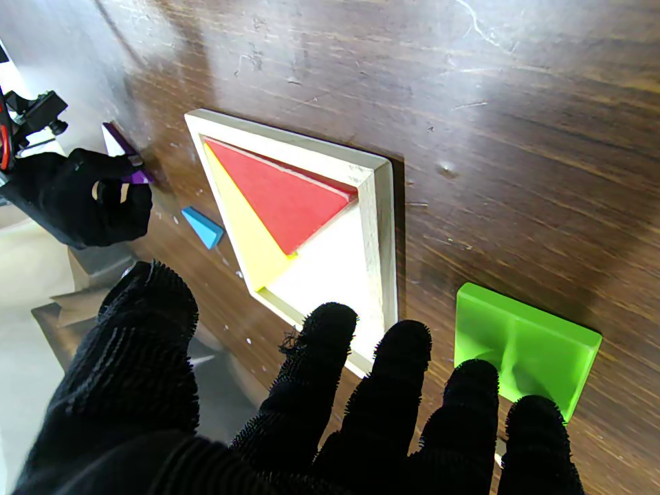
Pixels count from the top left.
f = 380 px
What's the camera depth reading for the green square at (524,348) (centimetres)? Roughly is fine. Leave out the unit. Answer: 14
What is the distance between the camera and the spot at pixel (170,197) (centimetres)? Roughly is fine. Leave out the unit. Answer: 41
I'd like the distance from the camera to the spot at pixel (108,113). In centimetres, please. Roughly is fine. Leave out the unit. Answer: 41
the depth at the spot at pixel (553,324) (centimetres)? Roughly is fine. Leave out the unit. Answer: 13
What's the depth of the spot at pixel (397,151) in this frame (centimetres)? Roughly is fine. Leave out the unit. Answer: 14
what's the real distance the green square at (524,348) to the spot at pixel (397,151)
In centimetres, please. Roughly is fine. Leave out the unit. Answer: 9
